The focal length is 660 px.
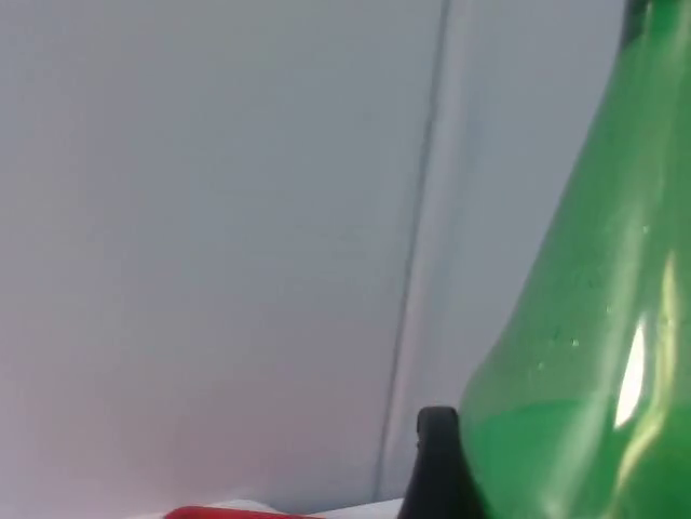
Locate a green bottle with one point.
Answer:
(588, 358)

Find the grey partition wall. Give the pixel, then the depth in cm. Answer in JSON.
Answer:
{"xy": [217, 239], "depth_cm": 45.7}

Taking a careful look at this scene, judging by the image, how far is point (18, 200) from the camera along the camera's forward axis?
0.405 metres

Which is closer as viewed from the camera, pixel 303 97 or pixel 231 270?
pixel 303 97

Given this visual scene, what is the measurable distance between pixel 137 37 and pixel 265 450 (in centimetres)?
35.5

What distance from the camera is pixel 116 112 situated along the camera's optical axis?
1.298 ft

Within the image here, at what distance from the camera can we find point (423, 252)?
516 mm

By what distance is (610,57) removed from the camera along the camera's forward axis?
0.477 meters

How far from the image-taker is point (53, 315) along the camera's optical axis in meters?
0.451

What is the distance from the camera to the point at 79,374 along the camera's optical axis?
48.3 centimetres

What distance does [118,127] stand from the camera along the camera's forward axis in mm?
400

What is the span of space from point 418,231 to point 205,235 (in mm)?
159

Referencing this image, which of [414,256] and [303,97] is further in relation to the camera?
[414,256]

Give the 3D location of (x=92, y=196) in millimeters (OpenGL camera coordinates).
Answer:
(-161, 47, -417)

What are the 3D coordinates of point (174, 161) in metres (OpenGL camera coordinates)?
(-0.111, 0.070, -0.421)

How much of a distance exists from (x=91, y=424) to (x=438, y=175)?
32.3 cm

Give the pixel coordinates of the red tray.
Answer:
(232, 513)

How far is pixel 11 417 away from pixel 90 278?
0.131 m

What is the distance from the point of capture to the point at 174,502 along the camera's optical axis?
58.1cm

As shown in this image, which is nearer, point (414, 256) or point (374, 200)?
point (374, 200)
